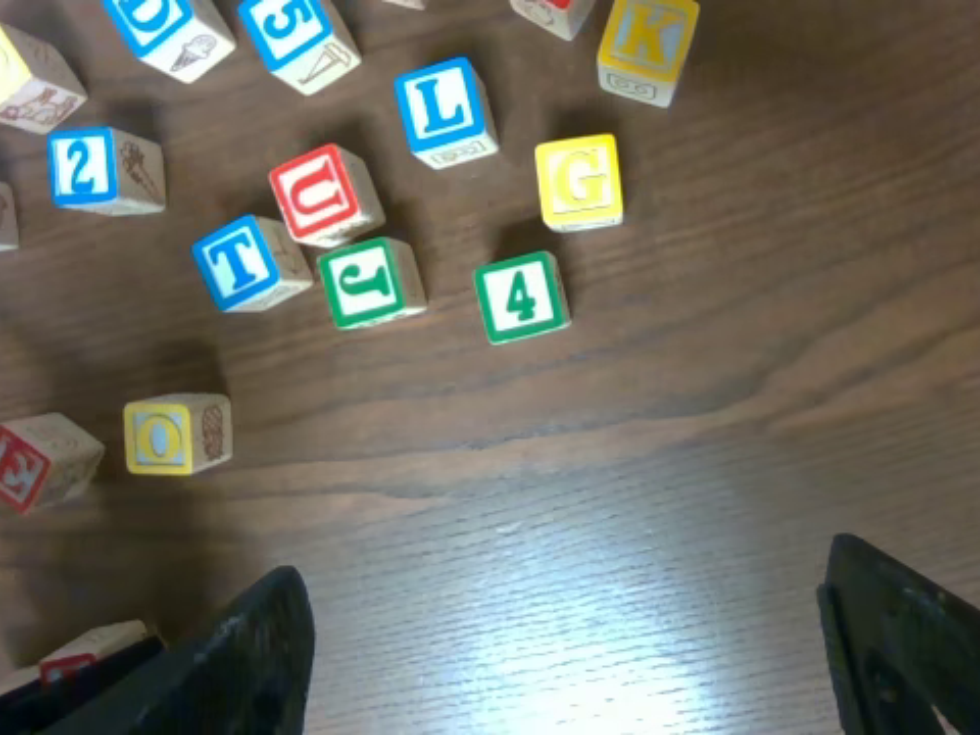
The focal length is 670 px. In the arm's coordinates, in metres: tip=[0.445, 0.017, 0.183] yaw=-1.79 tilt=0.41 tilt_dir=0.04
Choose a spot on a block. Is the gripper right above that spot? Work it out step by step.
Block: pixel (11, 72)
Going straight down, the gripper lands at: (597, 432)
Error right in the picture ≈ -0.238 m
Error up in the picture ≈ 0.149 m
Picture right, in the arm's axes = (cos(yaw), sin(yaw)) = (cos(-1.79), sin(-1.79)) = (-0.217, -0.976)
Picture up, in the arm's axes = (-sin(yaw), cos(yaw)) = (0.976, -0.217)
Move = error right × picture right + error up × picture up = -0.238 × (-0.217, -0.976) + 0.149 × (0.976, -0.217) = (0.197, 0.200) m
Target = tip + move = (0.445, 0.017) + (0.197, 0.200) = (0.642, 0.217) m
Distance to move = √(0.197² + 0.200²) = 0.281 m
Lined up (within 0.02 m)? 0.281 ≥ 0.02, so no
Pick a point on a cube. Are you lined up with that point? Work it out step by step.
Cube: pixel (442, 90)
Going straight down, the gripper lands at: (597, 432)
Error right in the picture ≈ -0.057 m
Error up in the picture ≈ 0.134 m
Picture right, in the arm's axes = (cos(yaw), sin(yaw)) = (cos(-1.79), sin(-1.79)) = (-0.217, -0.976)
Picture up, in the arm's axes = (-sin(yaw), cos(yaw)) = (0.976, -0.217)
Move = error right × picture right + error up × picture up = -0.057 × (-0.217, -0.976) + 0.134 × (0.976, -0.217) = (0.143, 0.027) m
Target = tip + move = (0.445, 0.017) + (0.143, 0.027) = (0.588, 0.044) m
Distance to move = √(0.143² + 0.027²) = 0.146 m
Lined up (within 0.02 m)? 0.146 ≥ 0.02, so no
